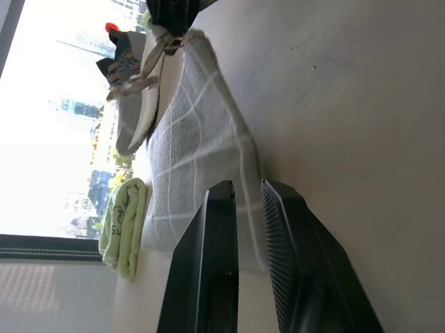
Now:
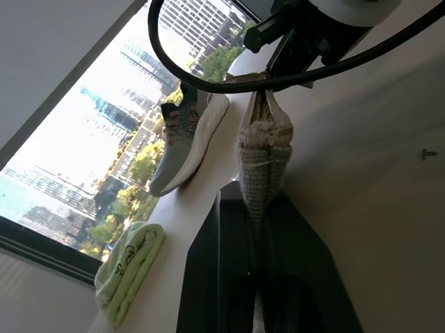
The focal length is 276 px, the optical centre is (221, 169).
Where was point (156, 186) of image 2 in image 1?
[122, 143]
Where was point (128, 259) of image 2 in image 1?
[120, 218]
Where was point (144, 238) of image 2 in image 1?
[128, 194]
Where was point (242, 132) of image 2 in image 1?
moved
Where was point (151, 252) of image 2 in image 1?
[140, 205]
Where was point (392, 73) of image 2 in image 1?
out of view
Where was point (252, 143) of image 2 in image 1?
moved
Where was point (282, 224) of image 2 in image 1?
on the gripper
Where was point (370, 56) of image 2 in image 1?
moved
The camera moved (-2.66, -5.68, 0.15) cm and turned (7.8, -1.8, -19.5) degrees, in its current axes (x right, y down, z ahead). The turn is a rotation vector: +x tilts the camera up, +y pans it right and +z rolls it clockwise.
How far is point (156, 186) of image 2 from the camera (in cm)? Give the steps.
Same point in image 1: (122, 143)
Lens distortion: small
Corrected for the turn = (122, 143) rotated by (-7.8, 1.8, 19.5) degrees = (140, 151)
Shift in y = 151 - 186 = -35 px
Pixels from centre = 151 - 169 = -18 px
Depth = (focal length * move down - pixels from centre * move ahead) / shift = (276 * (-5.68) - (-18) * 0.15) / (-35) = (-1567.68 - (-2.7)) / (-35) = -1564.98 / (-35) = 44.7 cm
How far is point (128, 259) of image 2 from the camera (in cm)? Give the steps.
Same point in image 1: (120, 218)
Lens distortion: small
Corrected for the turn = (120, 218) rotated by (-7.8, 1.8, 19.5) degrees = (110, 220)
Shift in y = 220 - 259 = -39 px
Pixels from centre = 220 - 169 = 51 px
Depth = (focal length * move down - pixels from centre * move ahead) / shift = (276 * (-5.68) - 51 * 0.15) / (-39) = (-1567.68 - 7.65) / (-39) = -1575.33 / (-39) = 40.4 cm
